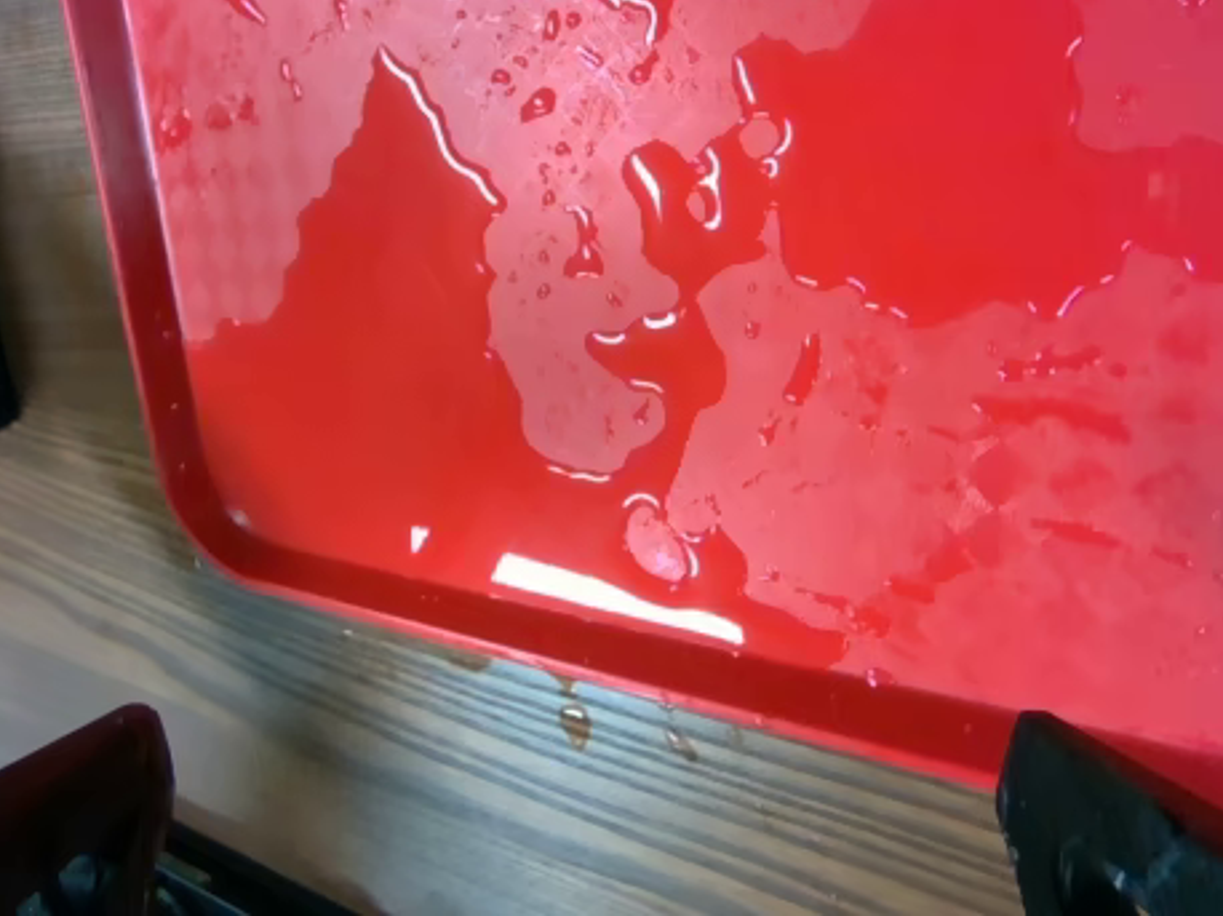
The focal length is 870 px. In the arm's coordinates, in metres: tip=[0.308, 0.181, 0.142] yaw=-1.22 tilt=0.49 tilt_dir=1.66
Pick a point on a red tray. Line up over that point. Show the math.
Red tray: at (791, 345)
Going straight down, the gripper lands at: (859, 412)
Gap right in the picture ≈ -0.019 m
Gap up in the picture ≈ 0.015 m
Picture right, in the arm's axes = (cos(yaw), sin(yaw)) = (cos(-1.22), sin(-1.22)) = (0.344, -0.939)
Picture up, in the arm's axes = (-sin(yaw), cos(yaw)) = (0.939, 0.344)
Move = gap right * picture right + gap up * picture up = -0.019 * (0.344, -0.939) + 0.015 * (0.939, 0.344) = (0.008, 0.023) m
Goal = tip + move = (0.308, 0.181) + (0.008, 0.023) = (0.316, 0.204) m
Distance to move = sqrt(0.008^2 + 0.023^2) = 0.024 m
Lined up already (within 0.02 m)? 0.024 >= 0.02, so no
